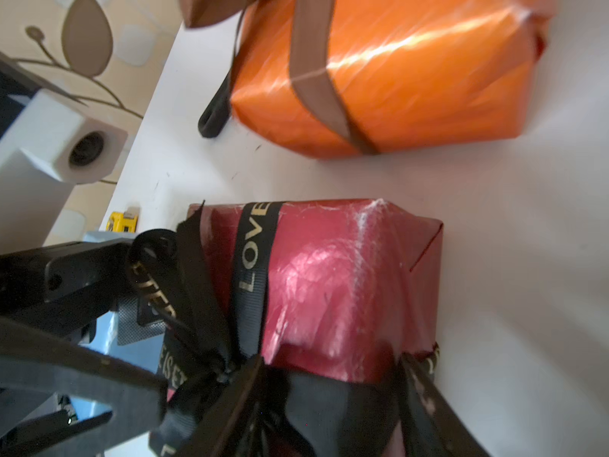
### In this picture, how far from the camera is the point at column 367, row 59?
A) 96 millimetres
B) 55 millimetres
A) 96 millimetres

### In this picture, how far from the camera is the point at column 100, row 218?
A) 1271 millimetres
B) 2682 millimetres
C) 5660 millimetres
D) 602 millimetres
D) 602 millimetres

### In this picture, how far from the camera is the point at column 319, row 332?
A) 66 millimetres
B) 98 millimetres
B) 98 millimetres

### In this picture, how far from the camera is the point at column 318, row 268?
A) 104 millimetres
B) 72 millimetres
A) 104 millimetres

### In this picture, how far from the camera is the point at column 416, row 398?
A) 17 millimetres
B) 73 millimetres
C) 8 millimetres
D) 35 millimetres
B) 73 millimetres

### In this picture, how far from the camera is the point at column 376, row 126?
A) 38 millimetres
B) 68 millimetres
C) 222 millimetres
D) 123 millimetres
D) 123 millimetres

